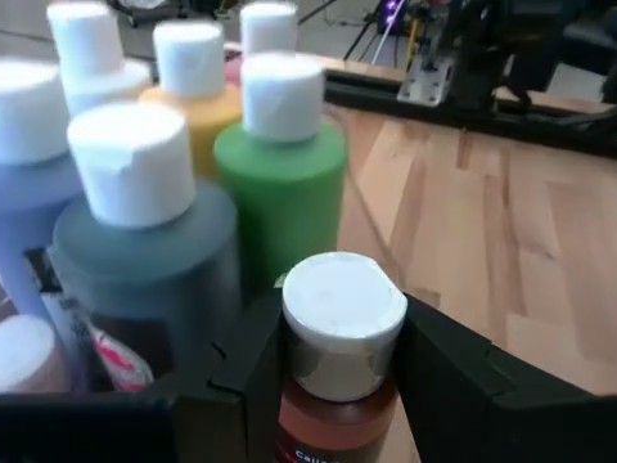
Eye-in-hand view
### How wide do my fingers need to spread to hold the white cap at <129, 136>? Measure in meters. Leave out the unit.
0.025

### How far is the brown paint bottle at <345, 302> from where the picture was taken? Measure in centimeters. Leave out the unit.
9.1

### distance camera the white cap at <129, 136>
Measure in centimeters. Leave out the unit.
9.4

